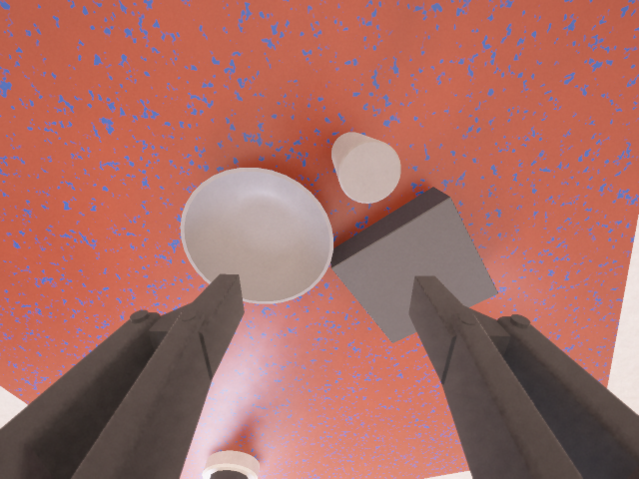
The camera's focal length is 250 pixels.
Out of pixel [620, 341] and pixel [19, 393], closest to the camera is pixel [19, 393].
From the viewpoint, the bowl at [258, 234] is farther than the cylinder at [365, 167] by approximately 10.6 cm.
Pixel [416, 408] is more remote from the camera than pixel [277, 77] by 17.5 cm.
